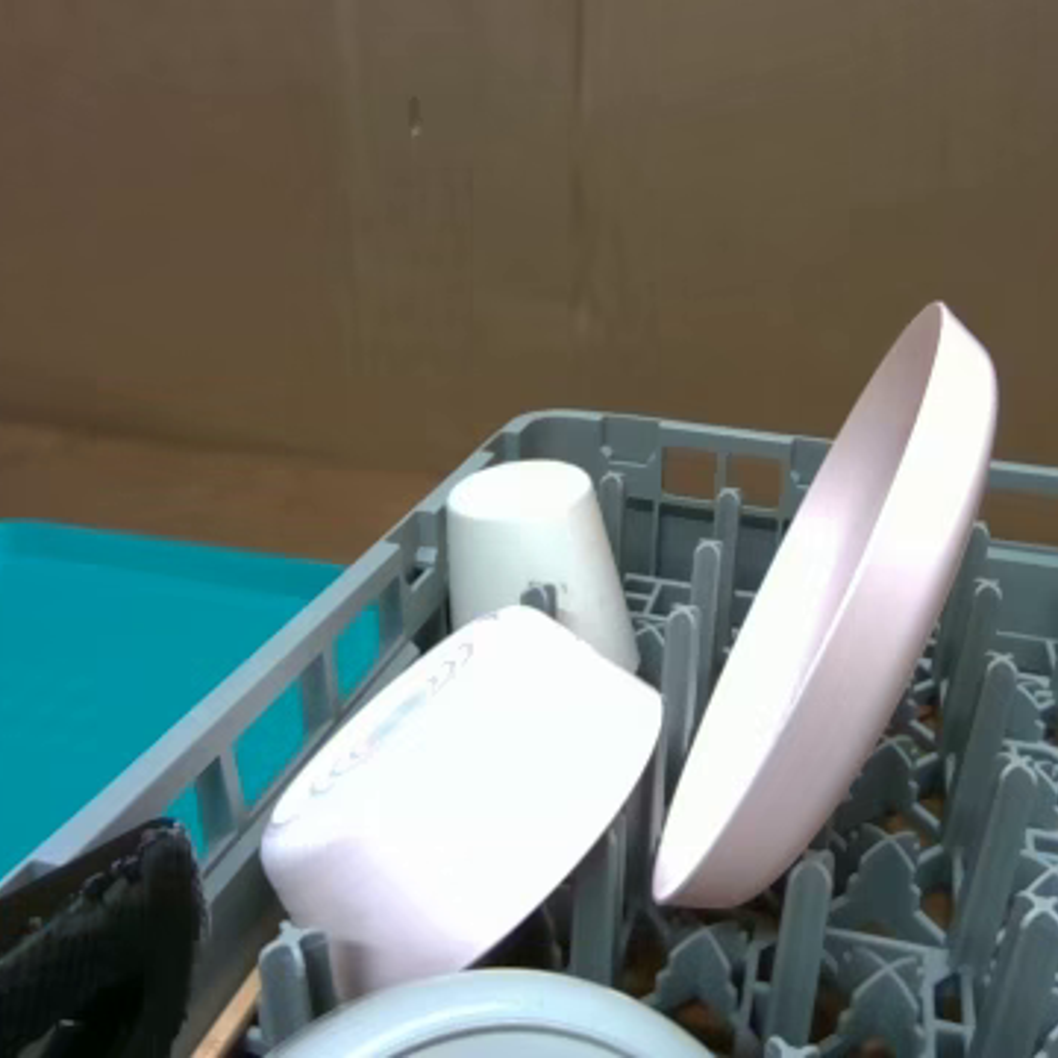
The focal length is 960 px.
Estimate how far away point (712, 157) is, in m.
0.530
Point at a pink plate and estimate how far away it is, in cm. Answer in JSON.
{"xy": [853, 589], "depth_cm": 18.5}
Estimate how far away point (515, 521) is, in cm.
34.5
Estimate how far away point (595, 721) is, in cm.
23.9
